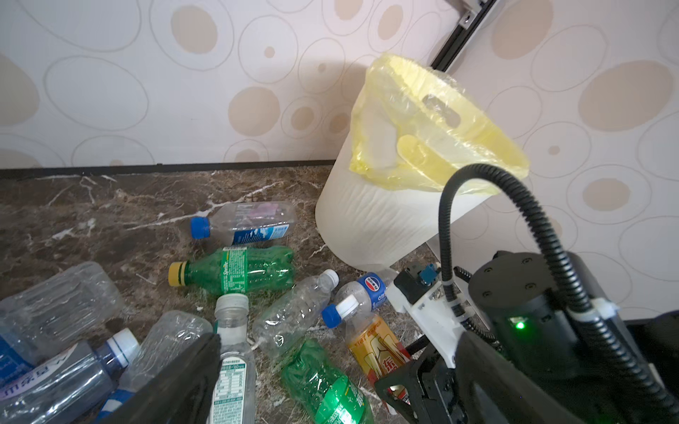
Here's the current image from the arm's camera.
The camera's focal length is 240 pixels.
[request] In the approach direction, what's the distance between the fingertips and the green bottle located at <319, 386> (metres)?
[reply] 0.109 metres.
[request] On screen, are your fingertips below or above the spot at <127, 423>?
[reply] Above.
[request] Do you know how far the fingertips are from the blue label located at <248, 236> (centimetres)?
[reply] 31.7 centimetres.
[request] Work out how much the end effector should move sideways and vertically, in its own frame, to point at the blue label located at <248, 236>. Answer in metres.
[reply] Left by 0.136 metres, down by 0.114 metres.
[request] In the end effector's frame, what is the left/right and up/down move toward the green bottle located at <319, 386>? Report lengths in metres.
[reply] Left by 0.019 metres, down by 0.221 metres.
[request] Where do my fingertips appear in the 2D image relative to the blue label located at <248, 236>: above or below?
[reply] Below.
